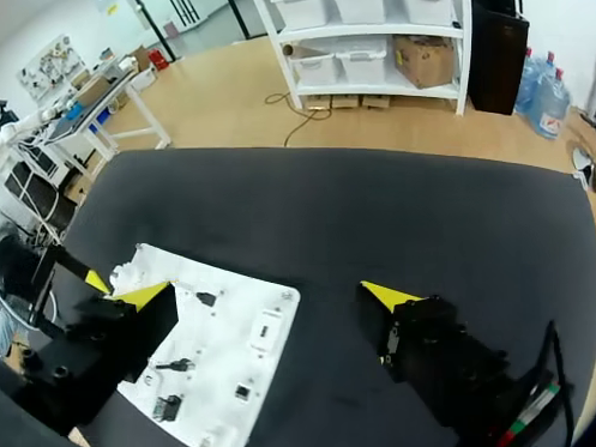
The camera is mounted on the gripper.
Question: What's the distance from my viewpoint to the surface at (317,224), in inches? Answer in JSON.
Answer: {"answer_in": 12.9}

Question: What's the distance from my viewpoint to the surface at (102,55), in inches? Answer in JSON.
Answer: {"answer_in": 81.0}

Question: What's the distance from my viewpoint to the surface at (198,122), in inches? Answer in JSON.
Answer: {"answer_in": 70.4}

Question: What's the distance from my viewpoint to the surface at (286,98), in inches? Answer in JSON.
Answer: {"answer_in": 64.5}

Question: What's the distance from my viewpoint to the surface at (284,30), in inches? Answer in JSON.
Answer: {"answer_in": 43.4}

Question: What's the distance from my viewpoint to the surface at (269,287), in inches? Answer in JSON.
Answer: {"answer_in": 11.7}

